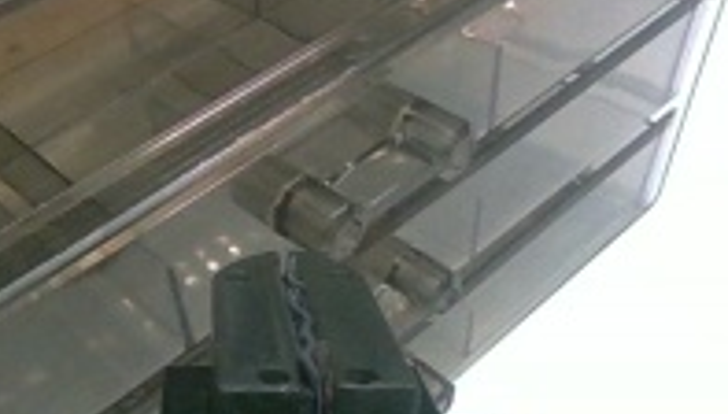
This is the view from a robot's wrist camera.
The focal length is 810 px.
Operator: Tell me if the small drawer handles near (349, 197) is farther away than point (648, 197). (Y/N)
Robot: N.
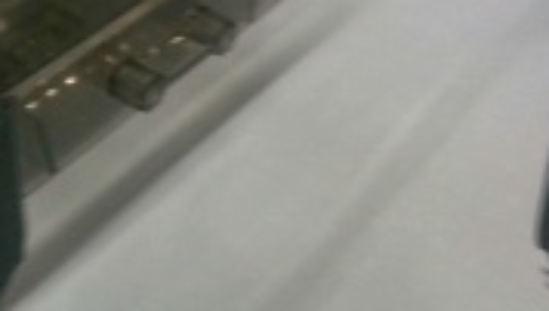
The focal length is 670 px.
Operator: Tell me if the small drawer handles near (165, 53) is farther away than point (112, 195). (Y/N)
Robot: N.
